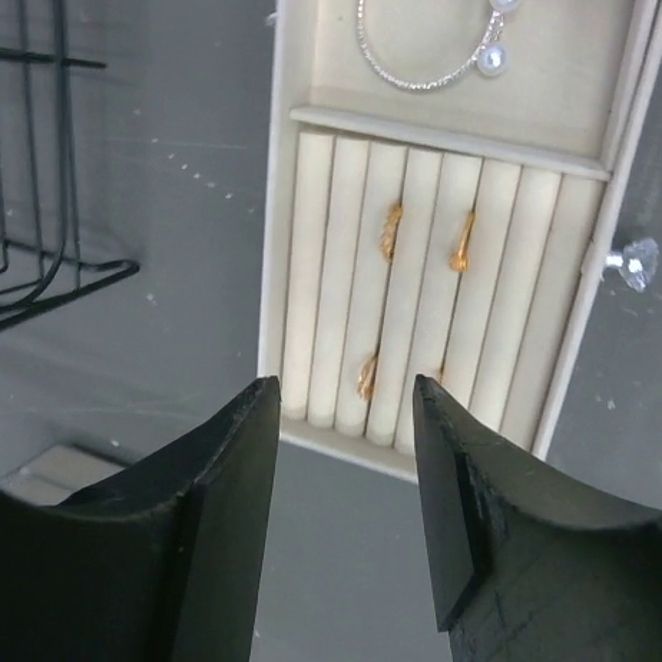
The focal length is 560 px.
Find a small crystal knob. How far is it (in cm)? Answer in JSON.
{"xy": [636, 261], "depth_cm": 21.6}
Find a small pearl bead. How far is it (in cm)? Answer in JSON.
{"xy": [506, 3], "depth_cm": 19.8}
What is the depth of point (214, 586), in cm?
8.1
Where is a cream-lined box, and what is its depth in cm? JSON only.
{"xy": [502, 171], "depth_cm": 21.0}
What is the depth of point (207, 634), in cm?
7.9
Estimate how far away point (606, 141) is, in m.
0.192
